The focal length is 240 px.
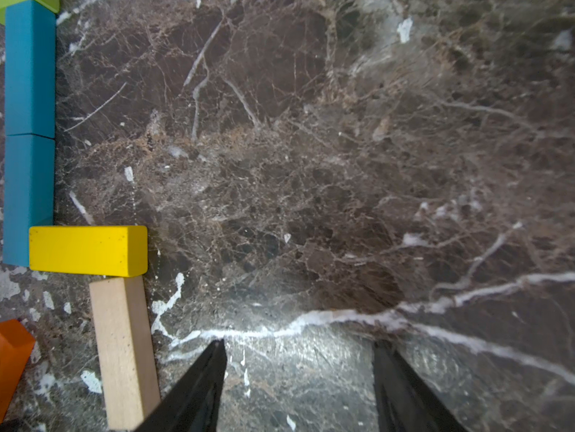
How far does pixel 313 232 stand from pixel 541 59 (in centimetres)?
12.9

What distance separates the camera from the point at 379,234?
0.413 feet

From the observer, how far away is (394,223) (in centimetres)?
12.4

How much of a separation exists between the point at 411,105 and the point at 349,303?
0.102 m

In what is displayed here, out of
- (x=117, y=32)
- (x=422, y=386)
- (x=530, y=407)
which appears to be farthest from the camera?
(x=117, y=32)

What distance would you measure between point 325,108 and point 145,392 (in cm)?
19.6

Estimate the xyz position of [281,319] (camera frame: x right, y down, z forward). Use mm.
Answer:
(-3, 56, 142)

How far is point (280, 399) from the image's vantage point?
14.2 centimetres

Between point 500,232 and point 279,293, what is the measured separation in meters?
0.116

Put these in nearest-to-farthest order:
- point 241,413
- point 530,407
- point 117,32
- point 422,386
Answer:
point 422,386 → point 530,407 → point 241,413 → point 117,32

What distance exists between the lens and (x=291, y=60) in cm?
14.0

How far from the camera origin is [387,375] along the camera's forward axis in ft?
0.254

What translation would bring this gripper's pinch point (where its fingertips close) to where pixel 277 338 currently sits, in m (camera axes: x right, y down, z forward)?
(-0.010, 0.016, 0.048)

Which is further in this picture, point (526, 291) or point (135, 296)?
point (135, 296)

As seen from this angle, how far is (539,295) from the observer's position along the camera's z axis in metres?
0.106

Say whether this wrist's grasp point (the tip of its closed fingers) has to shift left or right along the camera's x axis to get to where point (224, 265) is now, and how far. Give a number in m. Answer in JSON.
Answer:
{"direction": "left", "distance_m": 0.044}

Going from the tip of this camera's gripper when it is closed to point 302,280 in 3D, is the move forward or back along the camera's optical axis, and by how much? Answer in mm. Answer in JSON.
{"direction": "forward", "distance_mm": 43}

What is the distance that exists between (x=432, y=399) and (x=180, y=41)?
21.2 cm

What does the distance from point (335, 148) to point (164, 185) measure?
0.377 feet

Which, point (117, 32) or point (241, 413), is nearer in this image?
point (241, 413)

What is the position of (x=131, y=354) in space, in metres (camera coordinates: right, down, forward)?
(-0.098, 0.081, 0.156)

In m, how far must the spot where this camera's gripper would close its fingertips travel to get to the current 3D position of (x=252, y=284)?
0.060

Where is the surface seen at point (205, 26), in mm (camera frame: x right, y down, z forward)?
(-52, -112, 156)

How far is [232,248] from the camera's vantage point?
15.1 centimetres

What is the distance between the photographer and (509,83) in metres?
0.109

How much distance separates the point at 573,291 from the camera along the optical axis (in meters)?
0.102
